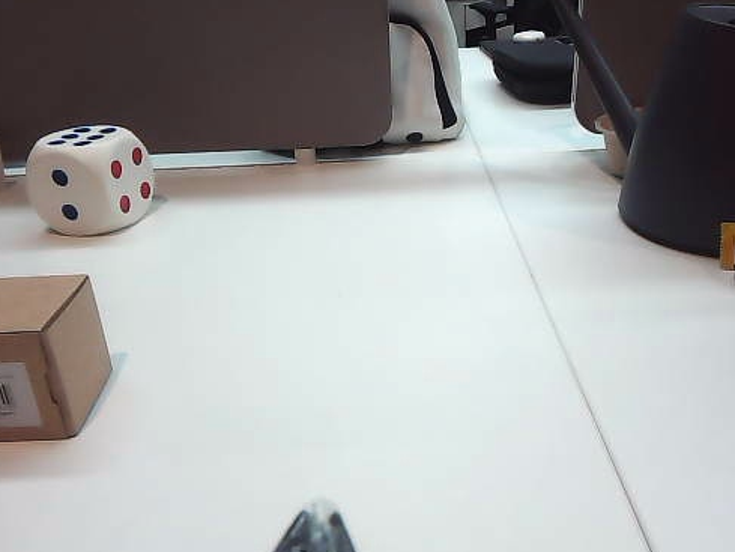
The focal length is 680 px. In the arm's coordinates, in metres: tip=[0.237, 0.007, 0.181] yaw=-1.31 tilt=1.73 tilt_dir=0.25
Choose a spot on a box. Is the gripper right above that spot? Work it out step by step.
Box: pixel (2, 358)
Where the gripper would land: below the image
Error right in the image ≈ -0.195 m
Error up in the image ≈ 0.223 m
Image right, in the arm's axes = (cos(yaw), sin(yaw)) = (cos(-1.31), sin(-1.31)) = (0.258, -0.966)
Image up, in the arm's axes = (-sin(yaw), cos(yaw)) = (0.966, 0.258)
Move = error right × image right + error up × image up = -0.195 × (0.258, -0.966) + 0.223 × (0.966, 0.258) = (0.165, 0.246) m
New position = tip + move = (0.237, 0.007) + (0.165, 0.246) = (0.402, 0.253) m
Distance to move = √(0.165² + 0.246²) = 0.296 m
Lined up (within 0.02 m)? 0.296 ≥ 0.02, so no
